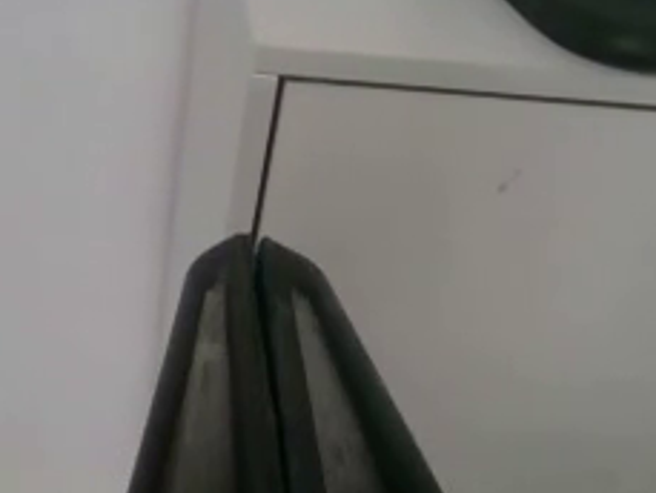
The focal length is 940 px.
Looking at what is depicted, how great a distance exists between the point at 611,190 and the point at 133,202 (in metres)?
0.34

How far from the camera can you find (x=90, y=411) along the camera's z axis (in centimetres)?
68.5

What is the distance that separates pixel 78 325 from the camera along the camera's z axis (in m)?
0.63

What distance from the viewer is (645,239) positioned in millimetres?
332

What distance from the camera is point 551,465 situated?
1.309ft

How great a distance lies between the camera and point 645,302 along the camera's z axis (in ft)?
1.15

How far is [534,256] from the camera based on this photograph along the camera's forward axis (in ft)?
1.07

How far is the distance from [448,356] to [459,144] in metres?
0.09

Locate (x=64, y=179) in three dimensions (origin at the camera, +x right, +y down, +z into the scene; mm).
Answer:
(-166, -42, 569)

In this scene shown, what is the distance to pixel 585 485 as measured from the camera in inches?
16.18

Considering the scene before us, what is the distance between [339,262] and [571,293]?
86 millimetres

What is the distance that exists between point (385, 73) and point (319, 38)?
0.070 feet

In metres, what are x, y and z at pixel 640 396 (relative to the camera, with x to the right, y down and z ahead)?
(0.118, 0.059, 0.381)

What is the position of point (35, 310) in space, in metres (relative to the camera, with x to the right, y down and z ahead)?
(-0.204, 0.044, 0.623)

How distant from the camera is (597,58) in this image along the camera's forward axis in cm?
29.5

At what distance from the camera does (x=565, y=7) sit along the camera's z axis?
29.4 centimetres

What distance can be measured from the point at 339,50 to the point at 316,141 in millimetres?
29
